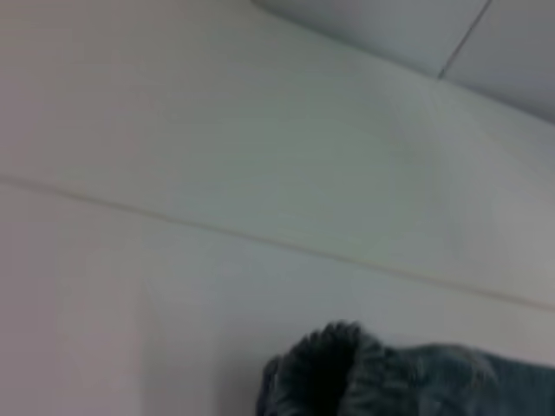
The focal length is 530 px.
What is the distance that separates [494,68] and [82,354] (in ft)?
2.550

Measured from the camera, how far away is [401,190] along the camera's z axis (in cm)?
50.9

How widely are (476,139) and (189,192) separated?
0.507m

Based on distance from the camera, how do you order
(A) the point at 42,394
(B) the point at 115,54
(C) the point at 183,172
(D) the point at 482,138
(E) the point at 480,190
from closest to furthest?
(A) the point at 42,394
(C) the point at 183,172
(B) the point at 115,54
(E) the point at 480,190
(D) the point at 482,138

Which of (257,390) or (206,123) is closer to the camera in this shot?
(257,390)

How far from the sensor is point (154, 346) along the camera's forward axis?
0.842ft

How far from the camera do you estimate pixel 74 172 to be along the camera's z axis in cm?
32.9

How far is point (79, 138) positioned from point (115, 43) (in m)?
0.169

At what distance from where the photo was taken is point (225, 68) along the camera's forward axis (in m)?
0.554

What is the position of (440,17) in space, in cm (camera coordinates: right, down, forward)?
(23.9, -27.3, 75.4)

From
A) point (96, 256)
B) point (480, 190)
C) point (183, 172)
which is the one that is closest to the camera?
point (96, 256)

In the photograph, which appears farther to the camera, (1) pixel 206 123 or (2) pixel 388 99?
(2) pixel 388 99

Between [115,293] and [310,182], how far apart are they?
21.8 cm

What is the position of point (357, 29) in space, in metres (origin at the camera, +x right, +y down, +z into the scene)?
(0.121, -0.254, 0.747)

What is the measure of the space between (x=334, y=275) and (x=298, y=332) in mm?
67

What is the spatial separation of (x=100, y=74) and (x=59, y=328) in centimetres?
25.7

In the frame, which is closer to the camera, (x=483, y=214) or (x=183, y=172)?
(x=183, y=172)

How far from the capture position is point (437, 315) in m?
0.374

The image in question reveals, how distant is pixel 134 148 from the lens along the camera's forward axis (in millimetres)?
376

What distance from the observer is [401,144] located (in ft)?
1.977

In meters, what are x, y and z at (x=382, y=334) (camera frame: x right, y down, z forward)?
(0.070, 0.078, 0.334)

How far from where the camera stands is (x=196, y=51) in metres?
0.557

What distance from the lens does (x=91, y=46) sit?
1.531 feet
